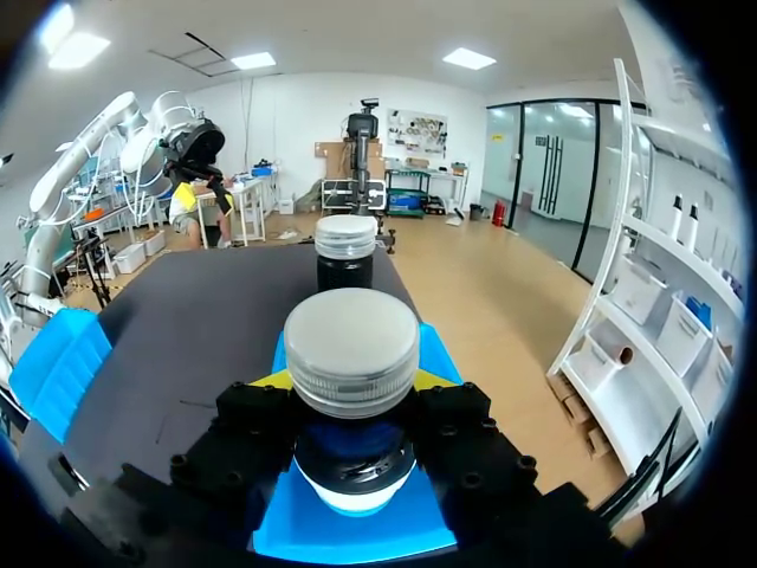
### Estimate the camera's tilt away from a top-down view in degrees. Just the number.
60

